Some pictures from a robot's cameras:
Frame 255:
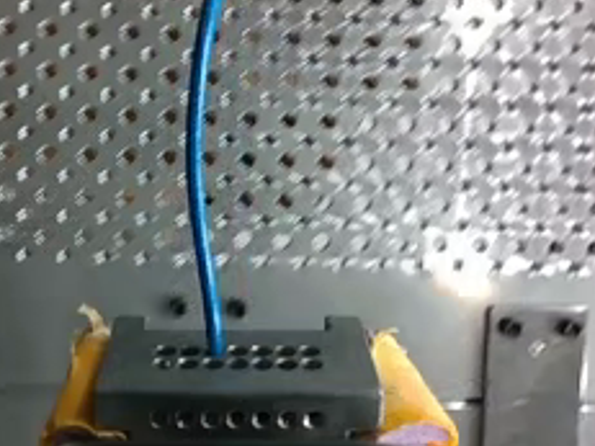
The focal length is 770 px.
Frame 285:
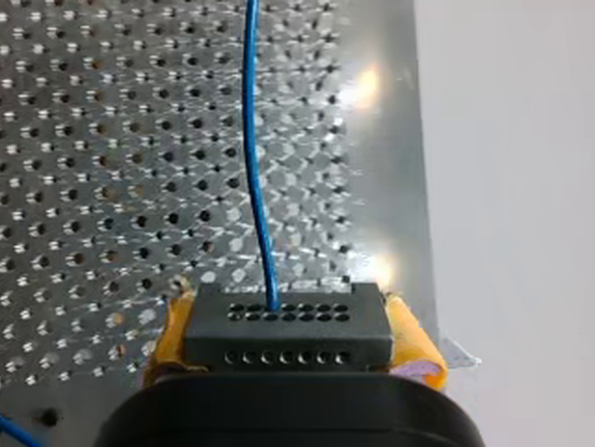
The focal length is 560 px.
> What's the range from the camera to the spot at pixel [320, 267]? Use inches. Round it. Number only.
15
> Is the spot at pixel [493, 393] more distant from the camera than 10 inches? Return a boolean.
true
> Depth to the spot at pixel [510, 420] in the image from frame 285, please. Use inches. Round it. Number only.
16
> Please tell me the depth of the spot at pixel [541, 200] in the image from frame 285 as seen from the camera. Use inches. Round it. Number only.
16
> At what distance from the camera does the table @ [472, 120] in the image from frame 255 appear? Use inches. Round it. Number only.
16
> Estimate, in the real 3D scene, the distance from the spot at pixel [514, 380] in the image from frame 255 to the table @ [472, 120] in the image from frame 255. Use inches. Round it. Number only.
5
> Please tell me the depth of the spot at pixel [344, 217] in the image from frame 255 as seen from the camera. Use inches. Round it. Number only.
16
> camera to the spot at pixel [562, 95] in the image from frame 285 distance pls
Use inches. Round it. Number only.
16
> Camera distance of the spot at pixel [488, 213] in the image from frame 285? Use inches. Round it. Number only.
16
